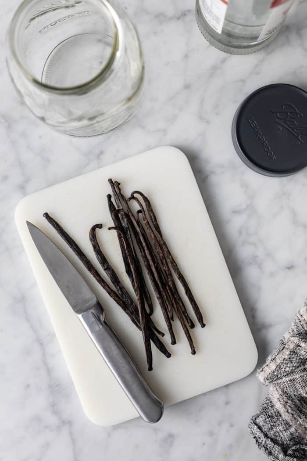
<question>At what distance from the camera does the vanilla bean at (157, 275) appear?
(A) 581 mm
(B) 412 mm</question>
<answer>(A)</answer>
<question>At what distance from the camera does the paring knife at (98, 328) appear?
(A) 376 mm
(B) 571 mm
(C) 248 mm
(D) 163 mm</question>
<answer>(B)</answer>
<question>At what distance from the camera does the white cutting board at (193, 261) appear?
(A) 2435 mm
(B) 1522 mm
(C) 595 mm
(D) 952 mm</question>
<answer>(C)</answer>
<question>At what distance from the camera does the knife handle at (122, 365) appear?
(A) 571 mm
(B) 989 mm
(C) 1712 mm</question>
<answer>(A)</answer>
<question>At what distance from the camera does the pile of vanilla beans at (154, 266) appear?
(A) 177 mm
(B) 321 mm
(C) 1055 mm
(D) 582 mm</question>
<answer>(D)</answer>
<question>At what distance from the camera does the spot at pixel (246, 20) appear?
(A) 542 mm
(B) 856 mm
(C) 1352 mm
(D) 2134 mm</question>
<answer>(A)</answer>
